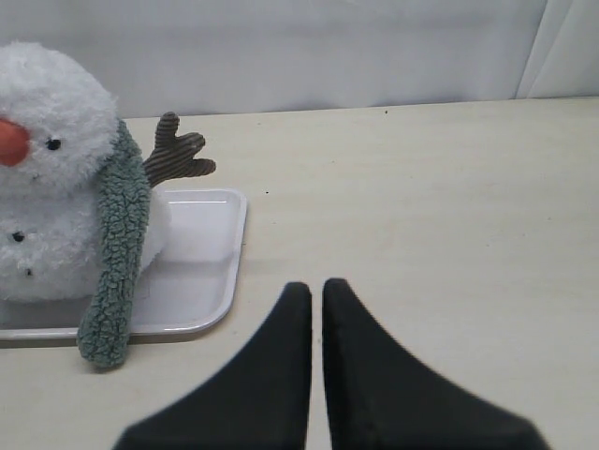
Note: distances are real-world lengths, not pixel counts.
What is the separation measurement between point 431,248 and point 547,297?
3.84 inches

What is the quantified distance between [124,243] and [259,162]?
0.903ft

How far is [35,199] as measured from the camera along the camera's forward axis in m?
0.31

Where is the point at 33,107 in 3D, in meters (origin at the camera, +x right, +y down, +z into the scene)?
(-0.160, -0.060, 0.280)

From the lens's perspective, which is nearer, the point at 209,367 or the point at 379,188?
the point at 209,367

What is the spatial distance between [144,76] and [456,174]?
449 millimetres

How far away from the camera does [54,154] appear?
291 millimetres

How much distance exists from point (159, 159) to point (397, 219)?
0.24 m

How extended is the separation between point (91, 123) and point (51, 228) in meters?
0.08

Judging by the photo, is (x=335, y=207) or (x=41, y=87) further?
(x=335, y=207)

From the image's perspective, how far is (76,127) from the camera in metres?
0.29

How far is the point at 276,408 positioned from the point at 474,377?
286 millimetres

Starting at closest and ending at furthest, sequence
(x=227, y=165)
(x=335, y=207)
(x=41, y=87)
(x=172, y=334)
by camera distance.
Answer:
1. (x=41, y=87)
2. (x=172, y=334)
3. (x=335, y=207)
4. (x=227, y=165)

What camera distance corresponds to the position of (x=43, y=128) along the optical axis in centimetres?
28.3

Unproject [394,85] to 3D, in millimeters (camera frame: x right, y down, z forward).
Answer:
(142, -179, 687)

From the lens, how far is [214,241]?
1.425ft

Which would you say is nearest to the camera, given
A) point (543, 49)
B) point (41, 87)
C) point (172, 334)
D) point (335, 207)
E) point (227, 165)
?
point (41, 87)

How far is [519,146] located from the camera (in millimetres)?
578

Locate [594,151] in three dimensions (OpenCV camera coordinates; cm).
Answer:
(35.8, -6.6, 56.3)

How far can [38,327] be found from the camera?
0.35 meters

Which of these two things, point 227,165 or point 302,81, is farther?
point 302,81

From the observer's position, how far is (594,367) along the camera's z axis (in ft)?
1.02

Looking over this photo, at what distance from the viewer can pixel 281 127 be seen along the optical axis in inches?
25.38
